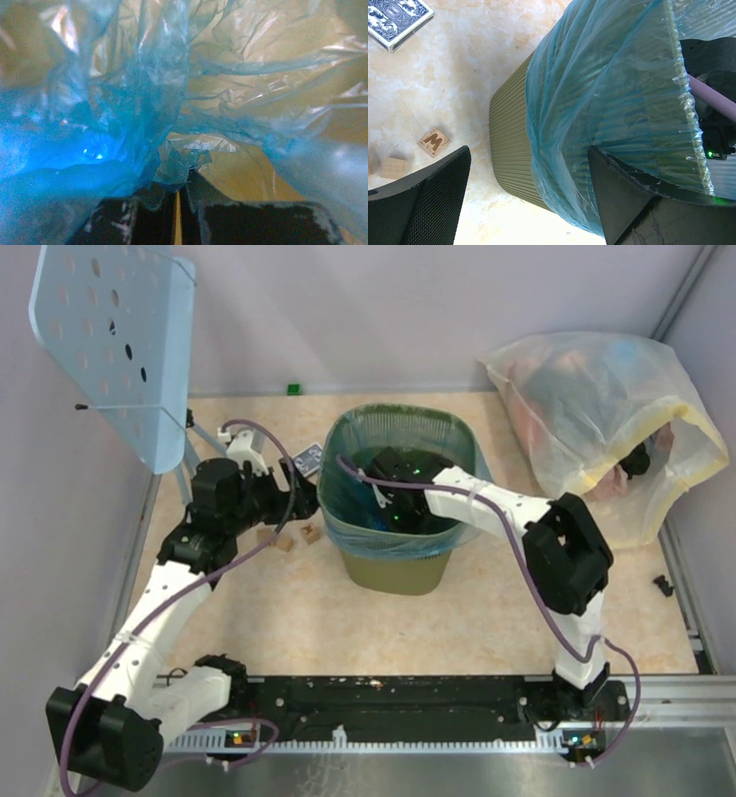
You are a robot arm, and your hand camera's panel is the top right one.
| TCP lateral offset to the playing-card box at (389,20) | Left 192 mm |
| the playing-card box at (389,20) forward separation from the fingertips along the tool axis | 218 mm |
